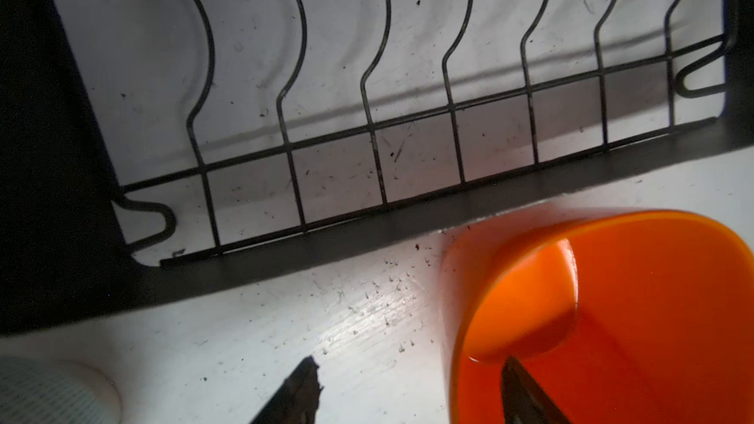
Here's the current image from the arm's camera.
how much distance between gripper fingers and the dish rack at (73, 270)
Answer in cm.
11.2

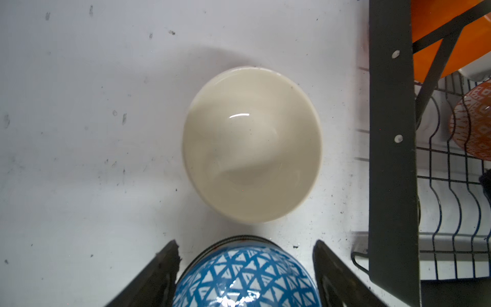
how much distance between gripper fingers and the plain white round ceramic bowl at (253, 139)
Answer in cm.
11.6

